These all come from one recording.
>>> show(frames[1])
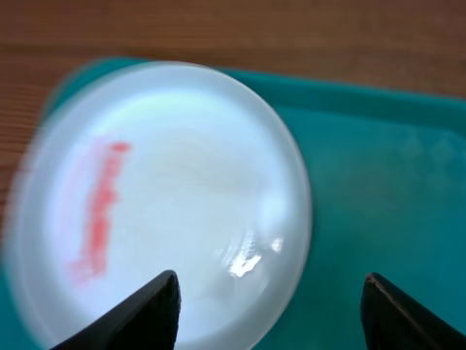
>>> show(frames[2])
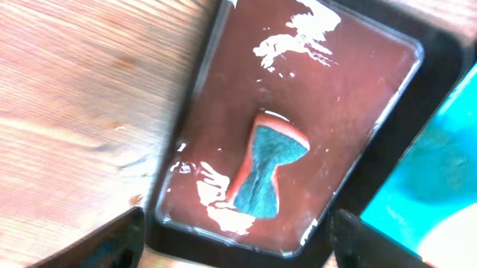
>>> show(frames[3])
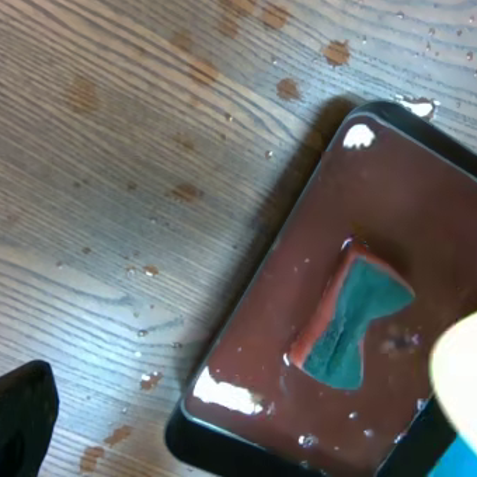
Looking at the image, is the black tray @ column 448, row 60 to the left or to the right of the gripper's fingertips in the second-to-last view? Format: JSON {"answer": "right"}
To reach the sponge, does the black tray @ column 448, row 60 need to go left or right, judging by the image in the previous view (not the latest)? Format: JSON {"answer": "left"}
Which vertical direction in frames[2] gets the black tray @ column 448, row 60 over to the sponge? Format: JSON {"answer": "down"}
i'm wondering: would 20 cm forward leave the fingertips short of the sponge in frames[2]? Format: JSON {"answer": false}
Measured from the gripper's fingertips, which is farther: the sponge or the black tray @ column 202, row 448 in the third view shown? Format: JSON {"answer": "black tray"}
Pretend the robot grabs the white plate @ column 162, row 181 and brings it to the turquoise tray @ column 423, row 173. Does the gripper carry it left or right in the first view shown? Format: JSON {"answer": "right"}
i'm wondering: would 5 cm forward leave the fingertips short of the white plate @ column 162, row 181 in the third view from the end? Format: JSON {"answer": true}
